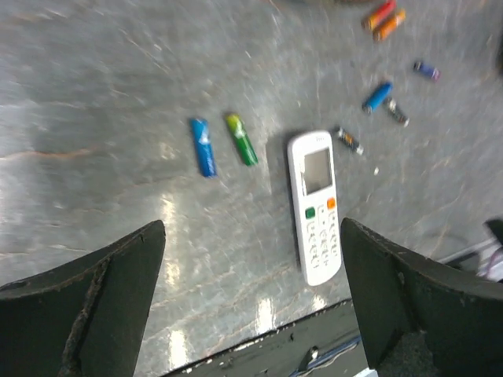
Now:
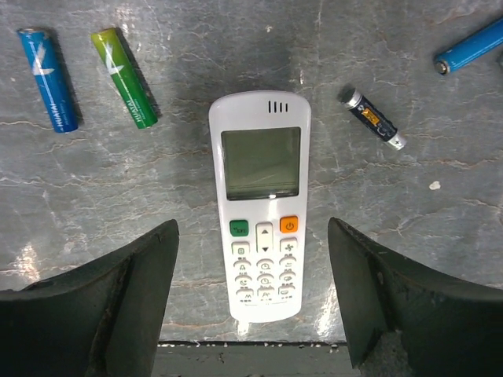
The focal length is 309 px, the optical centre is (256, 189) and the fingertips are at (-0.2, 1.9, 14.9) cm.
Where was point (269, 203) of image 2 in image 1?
[322, 193]
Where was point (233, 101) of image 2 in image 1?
[302, 139]
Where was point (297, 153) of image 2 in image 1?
[329, 162]
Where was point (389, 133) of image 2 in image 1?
[356, 146]
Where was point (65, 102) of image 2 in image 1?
[212, 158]
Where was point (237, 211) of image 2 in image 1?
[309, 202]
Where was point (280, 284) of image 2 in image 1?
[331, 246]
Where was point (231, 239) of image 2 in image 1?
[306, 222]
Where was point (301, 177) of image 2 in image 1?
[332, 174]
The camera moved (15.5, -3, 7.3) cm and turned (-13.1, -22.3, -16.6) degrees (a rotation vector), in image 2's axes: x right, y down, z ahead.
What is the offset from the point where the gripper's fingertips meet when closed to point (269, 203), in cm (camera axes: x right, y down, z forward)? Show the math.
Same point in image 1: (322, 193)
Lens distortion: small
Corrected for the turn = (322, 193) rotated by (13.1, 22.3, 16.6) degrees = (475, 158)
Disparity in x = 475 - 269 = 206 px
Pixels from centre = 475 - 256 = 219 px
Depth = (focal length * move right - pixels from centre * move ahead) / disparity = (309 * 15.5 - 219 * 7.3) / 206 = (4789.5 - 1598.7) / 206 = 3190.8 / 206 = 15.5 cm
Right of the camera = (x - centre x) * depth / focal length = (269 - 256) * 15.5 / 309 = 0.7 cm
Down from the camera = (y - centre y) * depth / focal length = (203 - 189) * 15.5 / 309 = 0.7 cm
Offset = (right, down, depth) - fingertips = (0.7, 0.7, 15.5) - (-0.2, 1.9, 14.9) = (0.9, -1.2, 0.6) cm
Between the fingers? maybe
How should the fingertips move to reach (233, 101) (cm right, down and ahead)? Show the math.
Same point in image 1: (302, 139)
Lens distortion: small
Corrected for the turn = (302, 139) rotated by (13.1, 22.3, 16.6) degrees = (475, 87)
Disparity in x = 475 - 233 = 242 px
Pixels from centre = 475 - 256 = 219 px
Depth = (focal length * move right - pixels from centre * move ahead) / disparity = (309 * 15.5 - 219 * 7.3) / 242 = (4789.5 - 1598.7) / 242 = 3190.8 / 242 = 13.2 cm
Right of the camera = (x - centre x) * depth / focal length = (233 - 256) * 13.2 / 309 = -1.0 cm
Down from the camera = (y - centre y) * depth / focal length = (101 - 189) * 13.2 / 309 = -3.8 cm
Offset = (right, down, depth) - fingertips = (-1.0, -3.8, 13.2) - (-0.2, 1.9, 14.9) = (-0.8, -5.7, -1.7) cm
Between the fingers? no
